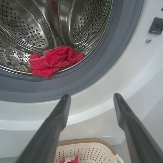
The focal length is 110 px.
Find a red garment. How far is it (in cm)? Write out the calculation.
Position in the image: (53, 60)
Edges: (52, 48), (58, 70)
Size in the image = √((58 − 52)² + (70 − 48)²) = 23 px
Physical size ≈ 5.1 cm
Distance = focal length × physical size ÷ size in the image = 110 × 5.1 ÷ 23 = 24.4 cm
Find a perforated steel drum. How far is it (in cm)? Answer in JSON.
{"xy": [21, 29], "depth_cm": 43.7}
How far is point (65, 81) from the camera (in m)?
0.217
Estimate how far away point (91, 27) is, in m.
0.442
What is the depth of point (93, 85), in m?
0.217
